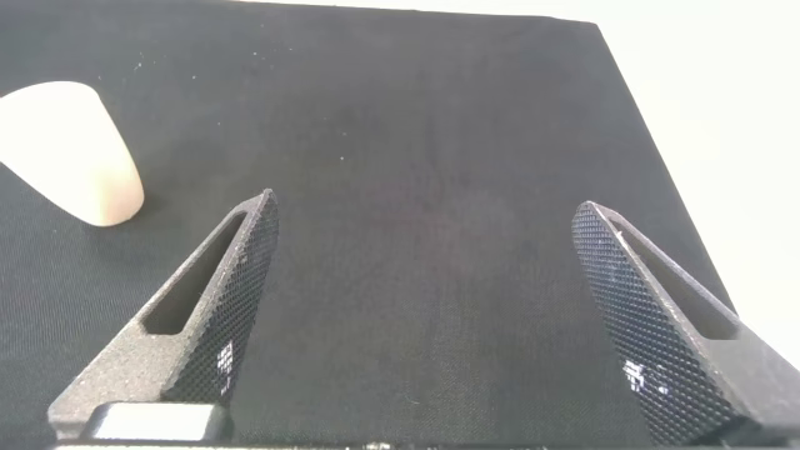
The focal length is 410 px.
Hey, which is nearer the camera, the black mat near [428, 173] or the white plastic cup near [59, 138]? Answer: The white plastic cup.
